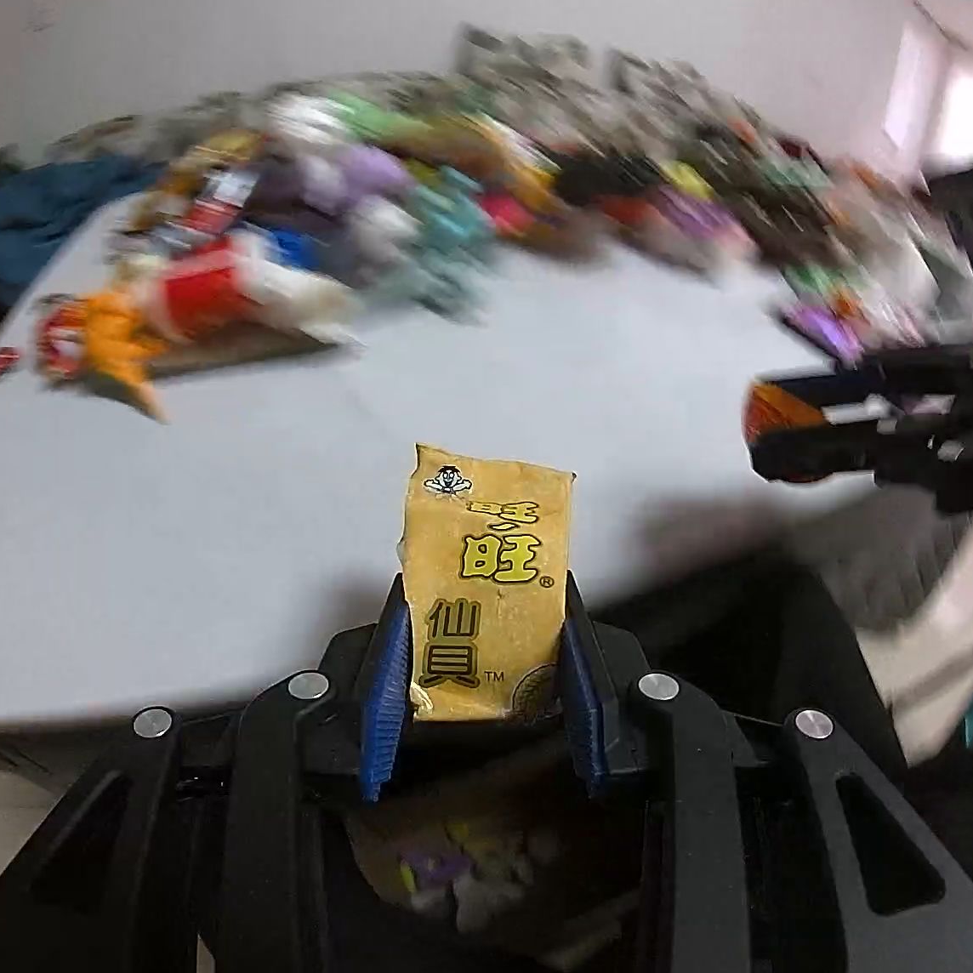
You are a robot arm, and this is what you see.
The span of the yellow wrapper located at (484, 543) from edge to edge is 3.3cm.
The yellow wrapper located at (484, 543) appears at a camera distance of 10.8cm.
